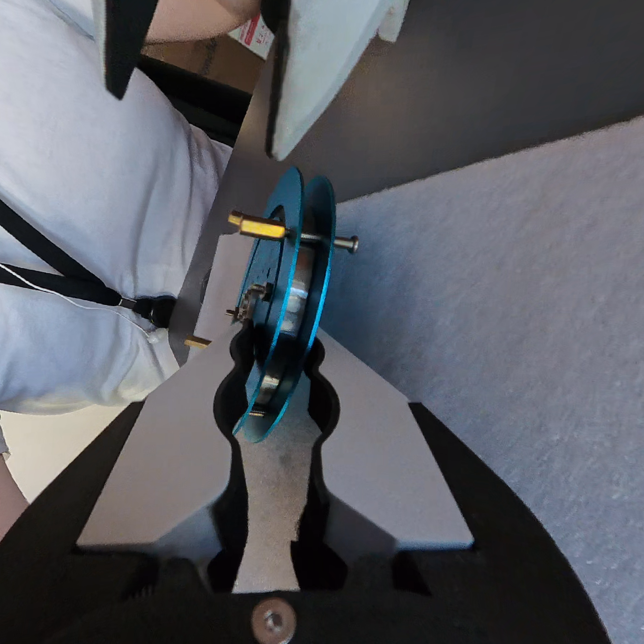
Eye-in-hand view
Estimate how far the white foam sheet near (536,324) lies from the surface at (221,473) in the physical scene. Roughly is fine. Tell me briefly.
4 inches
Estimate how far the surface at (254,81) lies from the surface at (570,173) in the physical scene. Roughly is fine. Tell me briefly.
60 inches
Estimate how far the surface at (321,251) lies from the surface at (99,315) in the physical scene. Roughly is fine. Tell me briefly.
12 inches
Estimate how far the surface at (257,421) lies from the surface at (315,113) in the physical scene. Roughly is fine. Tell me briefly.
4 inches
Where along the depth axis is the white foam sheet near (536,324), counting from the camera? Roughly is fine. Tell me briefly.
Depth: 4 inches.
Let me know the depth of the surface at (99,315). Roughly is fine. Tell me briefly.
Approximately 14 inches.
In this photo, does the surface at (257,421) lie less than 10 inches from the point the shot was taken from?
yes
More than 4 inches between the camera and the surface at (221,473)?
no
